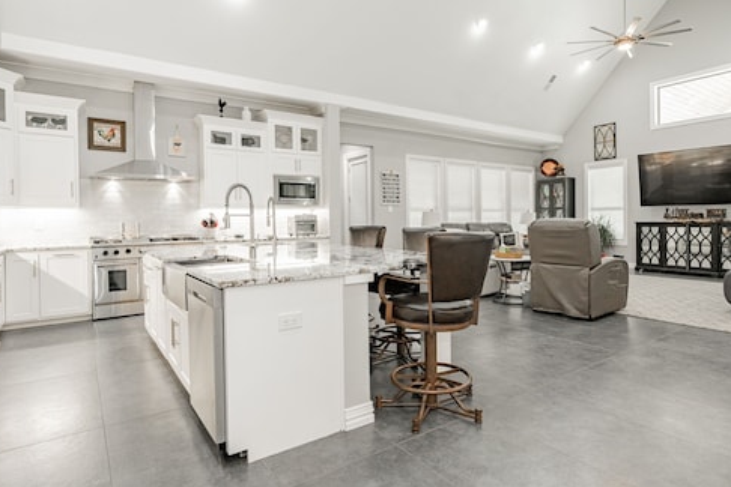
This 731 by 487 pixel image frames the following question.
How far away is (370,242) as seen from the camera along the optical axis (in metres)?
5.15

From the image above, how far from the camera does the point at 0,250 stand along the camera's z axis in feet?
15.7

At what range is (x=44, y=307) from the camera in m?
5.22

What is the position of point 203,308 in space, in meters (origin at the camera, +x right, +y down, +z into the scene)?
(-0.79, 0.32, 2.31)

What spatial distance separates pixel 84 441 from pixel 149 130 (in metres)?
4.40

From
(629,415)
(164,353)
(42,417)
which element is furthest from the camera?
(164,353)

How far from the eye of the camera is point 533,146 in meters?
10.3

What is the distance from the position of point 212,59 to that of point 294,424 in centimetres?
501

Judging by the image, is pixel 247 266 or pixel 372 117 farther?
pixel 372 117

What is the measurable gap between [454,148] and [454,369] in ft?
23.1

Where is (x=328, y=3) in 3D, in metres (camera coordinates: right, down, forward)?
(-0.45, -3.06, 5.51)

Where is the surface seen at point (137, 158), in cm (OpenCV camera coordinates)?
(-287, -110, 590)

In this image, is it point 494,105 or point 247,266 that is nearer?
point 247,266

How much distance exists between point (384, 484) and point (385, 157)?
6.78 metres

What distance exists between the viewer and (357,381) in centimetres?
253

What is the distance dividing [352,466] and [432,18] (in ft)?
19.7

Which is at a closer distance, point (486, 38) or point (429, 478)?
point (429, 478)

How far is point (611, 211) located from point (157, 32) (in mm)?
8947

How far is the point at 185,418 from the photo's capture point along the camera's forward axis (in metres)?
2.78

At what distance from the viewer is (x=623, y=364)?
324 cm

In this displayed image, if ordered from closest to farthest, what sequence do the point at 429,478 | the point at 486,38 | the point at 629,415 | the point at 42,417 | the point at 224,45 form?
the point at 429,478
the point at 629,415
the point at 42,417
the point at 224,45
the point at 486,38

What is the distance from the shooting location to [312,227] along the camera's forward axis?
6.87 meters

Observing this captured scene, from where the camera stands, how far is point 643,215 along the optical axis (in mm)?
8573
